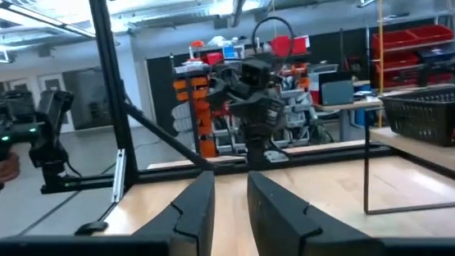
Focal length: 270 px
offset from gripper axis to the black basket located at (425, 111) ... 9.6 in right, 1.0 in down
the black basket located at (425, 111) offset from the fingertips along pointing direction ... 7.8 in
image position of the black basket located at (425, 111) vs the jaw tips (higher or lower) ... higher
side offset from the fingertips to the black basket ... 9.6 in right
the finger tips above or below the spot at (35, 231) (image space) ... above
